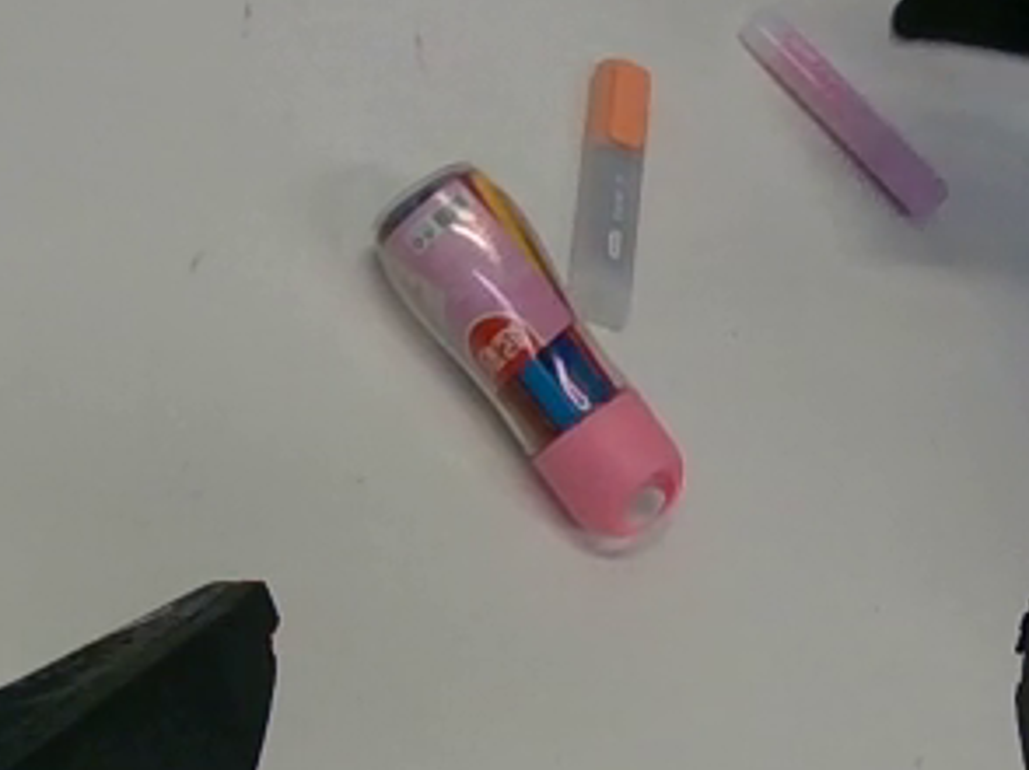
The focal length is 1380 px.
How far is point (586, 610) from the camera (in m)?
0.461
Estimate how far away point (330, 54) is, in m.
0.492
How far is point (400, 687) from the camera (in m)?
0.419
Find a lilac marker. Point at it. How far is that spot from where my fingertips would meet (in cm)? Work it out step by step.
Where the fingertips would meet: pixel (637, 625), depth ≈ 14.9 cm
Lilac marker: pixel (789, 57), depth ≈ 60.6 cm
Forward = object depth − fingertip depth = 60.6 − 14.9 = 45.7 cm
Right of the fingertips ≈ 4.8 cm
Down from the fingertips ≈ -19.9 cm
Total distance = √(forward² + right² + down²) = √(45.7² + 4.8² + (-19.9)²) = 50.1 cm
